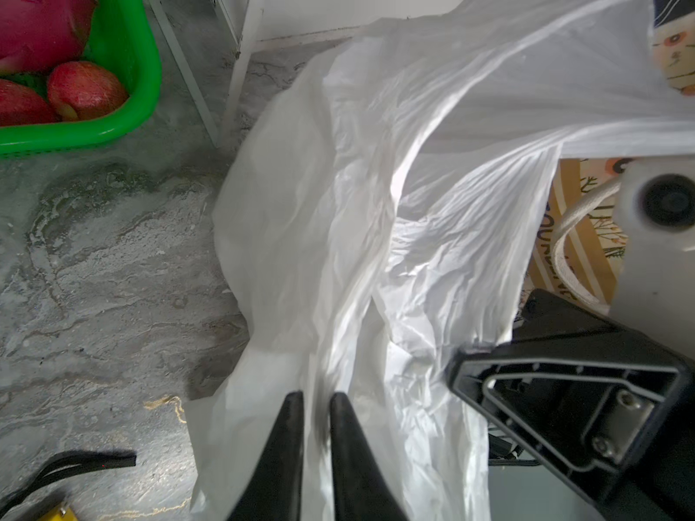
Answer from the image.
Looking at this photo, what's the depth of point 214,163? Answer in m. 0.326
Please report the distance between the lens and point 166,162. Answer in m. 0.300
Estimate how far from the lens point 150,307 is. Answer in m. 0.283
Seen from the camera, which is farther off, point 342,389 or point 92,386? point 92,386
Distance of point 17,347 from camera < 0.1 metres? no
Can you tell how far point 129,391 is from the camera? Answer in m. 0.269
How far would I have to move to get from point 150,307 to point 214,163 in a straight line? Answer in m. 0.165
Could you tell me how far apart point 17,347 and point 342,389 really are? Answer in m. 0.314
